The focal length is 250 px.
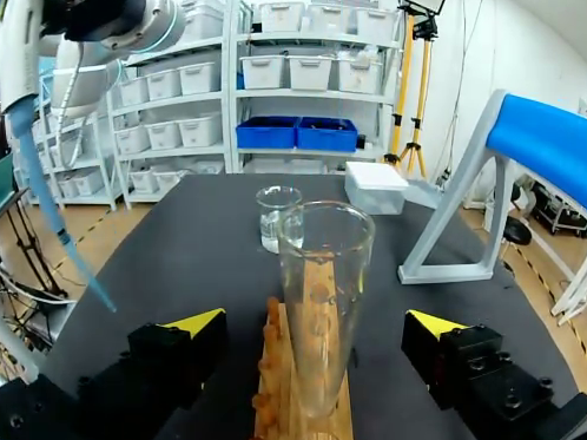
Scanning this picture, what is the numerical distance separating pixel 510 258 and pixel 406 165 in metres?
1.270

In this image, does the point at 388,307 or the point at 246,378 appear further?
the point at 388,307

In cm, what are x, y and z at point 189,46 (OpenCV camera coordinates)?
(-78.4, -123.8, 135.6)

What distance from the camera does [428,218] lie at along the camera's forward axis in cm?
45.5

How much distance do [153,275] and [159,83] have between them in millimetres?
1894

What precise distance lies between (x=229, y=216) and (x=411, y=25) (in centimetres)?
161.9

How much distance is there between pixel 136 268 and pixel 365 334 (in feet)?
1.129

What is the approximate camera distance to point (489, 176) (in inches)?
84.25

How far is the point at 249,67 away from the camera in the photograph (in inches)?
55.29

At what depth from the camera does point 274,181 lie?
24.32 inches

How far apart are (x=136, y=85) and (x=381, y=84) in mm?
2068

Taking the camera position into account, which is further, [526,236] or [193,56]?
[193,56]

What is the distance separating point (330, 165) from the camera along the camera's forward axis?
7.160 ft

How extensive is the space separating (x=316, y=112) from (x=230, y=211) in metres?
1.904

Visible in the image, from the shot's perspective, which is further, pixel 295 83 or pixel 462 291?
pixel 295 83

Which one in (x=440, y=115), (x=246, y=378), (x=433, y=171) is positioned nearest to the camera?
(x=246, y=378)

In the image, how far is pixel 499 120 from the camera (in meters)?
0.179

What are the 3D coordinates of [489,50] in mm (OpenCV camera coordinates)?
(1945, -1795, 1484)

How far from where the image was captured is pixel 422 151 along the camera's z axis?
2.156 metres

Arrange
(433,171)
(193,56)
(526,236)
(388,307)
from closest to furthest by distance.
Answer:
(388,307), (526,236), (193,56), (433,171)

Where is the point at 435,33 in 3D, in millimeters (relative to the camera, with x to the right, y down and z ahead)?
(965, -1354, 1183)

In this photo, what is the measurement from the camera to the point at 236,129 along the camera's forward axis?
1633mm

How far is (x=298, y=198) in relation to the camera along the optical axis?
0.347 metres
